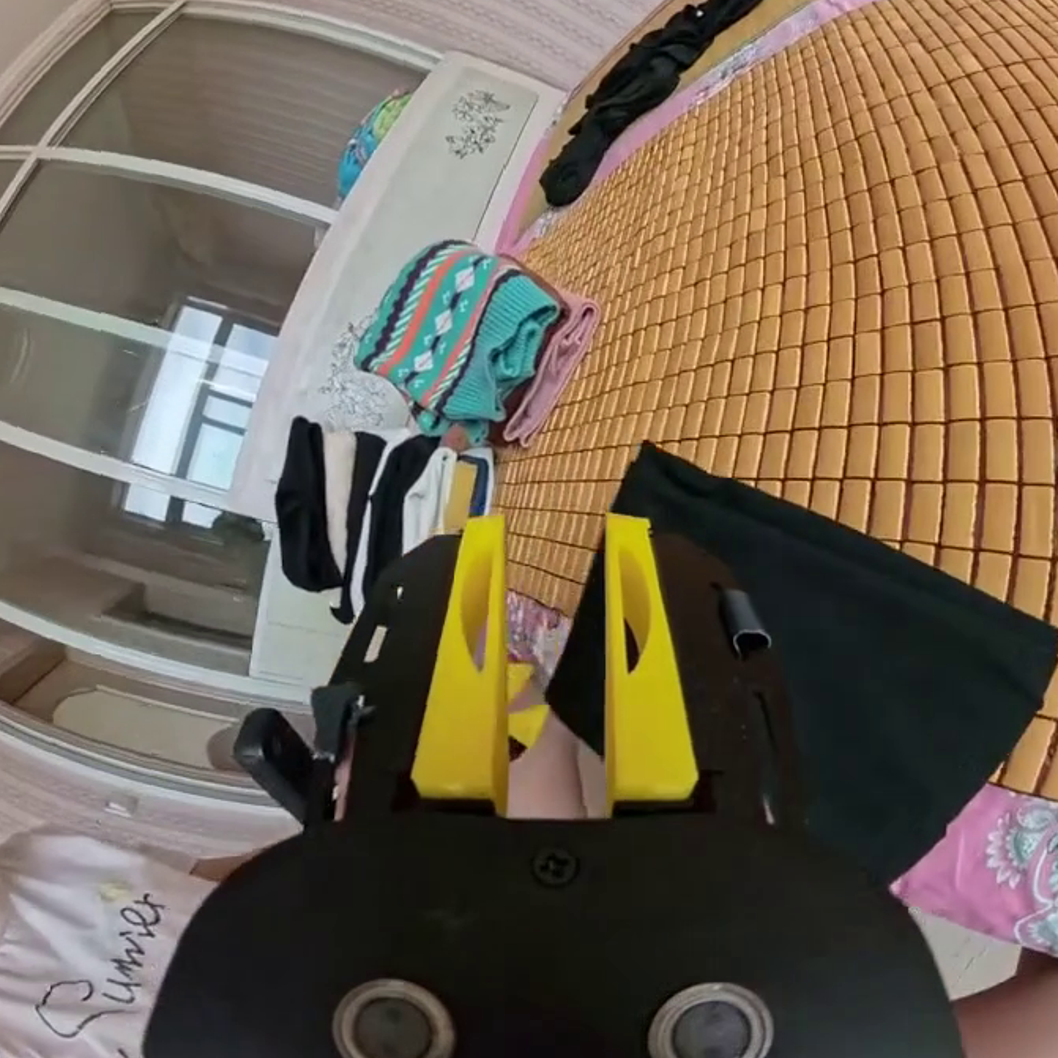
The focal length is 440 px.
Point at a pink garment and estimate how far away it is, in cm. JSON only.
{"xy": [563, 353], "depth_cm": 69.8}
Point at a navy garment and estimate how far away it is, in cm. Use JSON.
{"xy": [910, 685], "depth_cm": 20.8}
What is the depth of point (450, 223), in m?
1.323
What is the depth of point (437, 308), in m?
0.709
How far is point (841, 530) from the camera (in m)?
0.276
